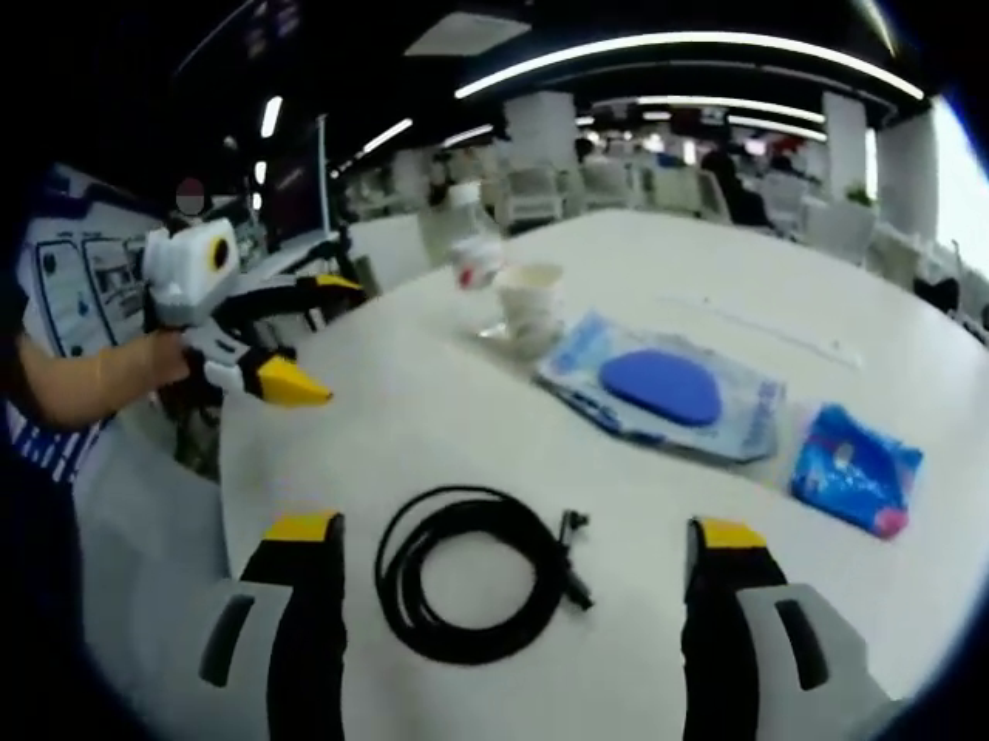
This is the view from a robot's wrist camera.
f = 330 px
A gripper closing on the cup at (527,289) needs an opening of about 6cm.
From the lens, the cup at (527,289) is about 28cm away.
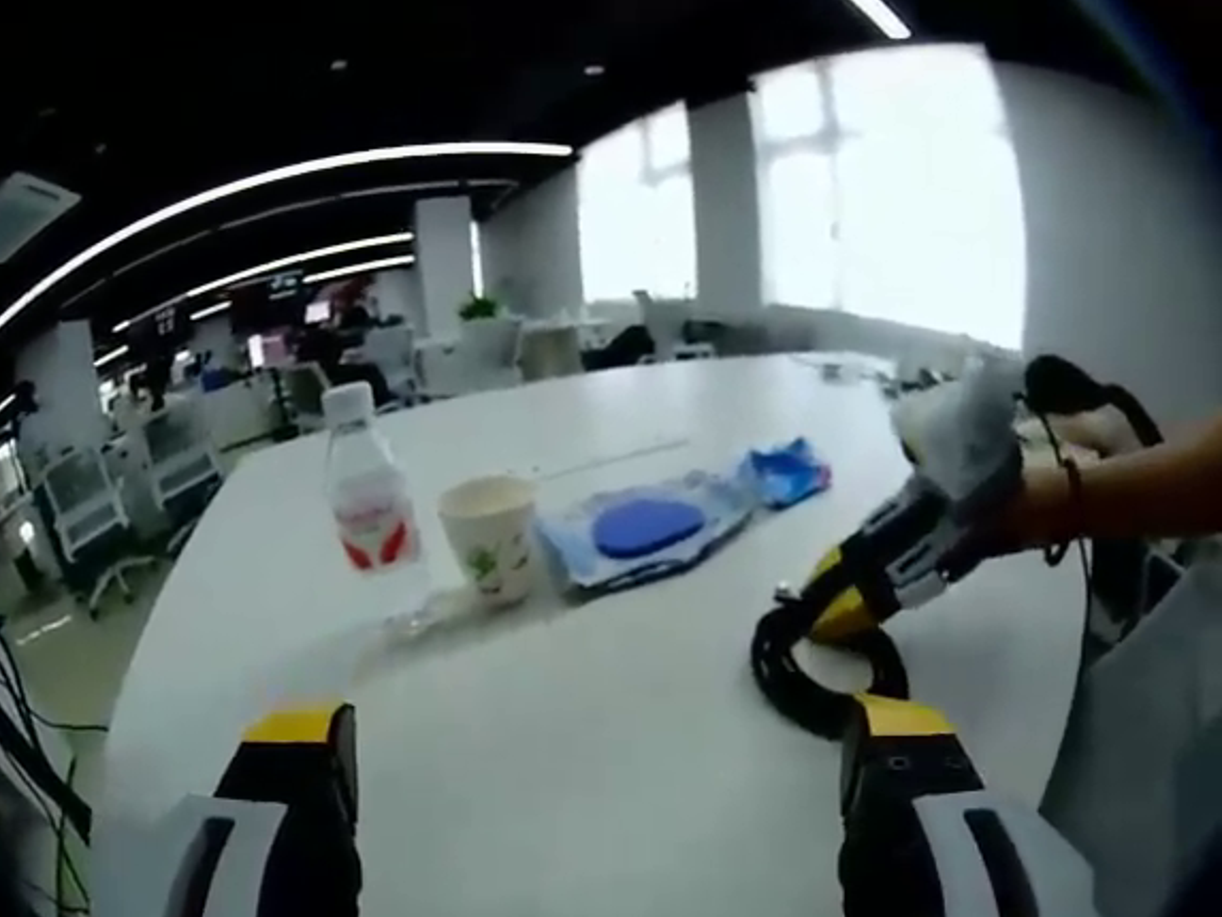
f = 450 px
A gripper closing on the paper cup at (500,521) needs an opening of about 6cm.
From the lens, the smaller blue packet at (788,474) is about 48cm away.
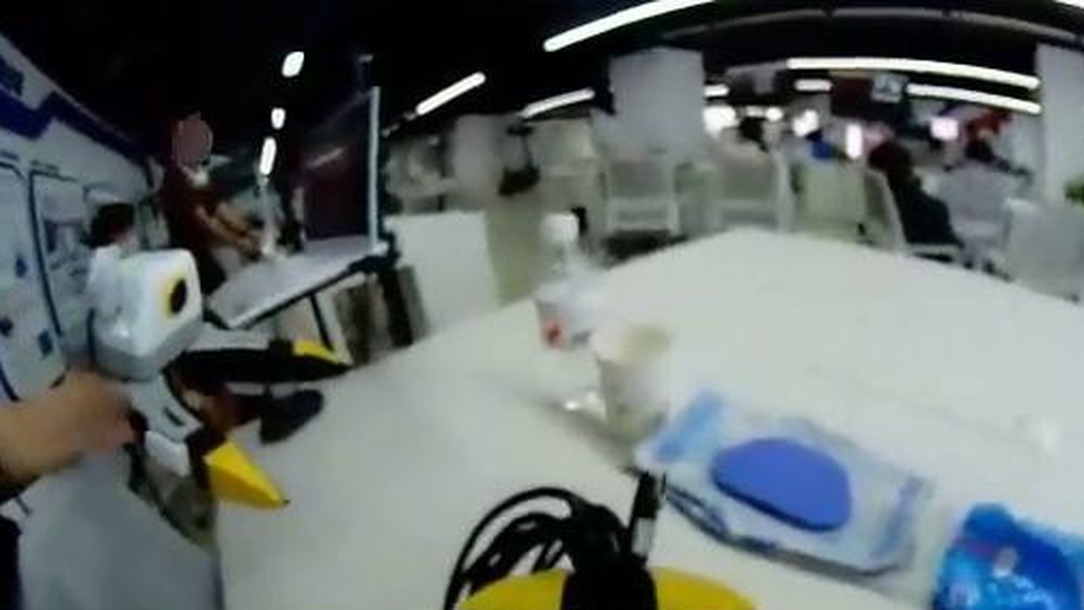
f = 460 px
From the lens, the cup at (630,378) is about 34cm away.
